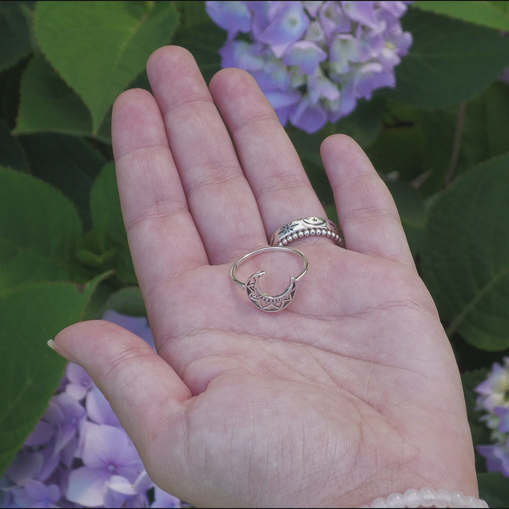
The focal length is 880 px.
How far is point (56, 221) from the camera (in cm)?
29.8
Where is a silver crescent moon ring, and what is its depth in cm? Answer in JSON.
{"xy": [255, 279], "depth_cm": 24.3}
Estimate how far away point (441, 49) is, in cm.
32.9
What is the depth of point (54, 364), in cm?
23.6
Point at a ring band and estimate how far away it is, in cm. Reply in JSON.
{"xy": [306, 231], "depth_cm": 25.8}
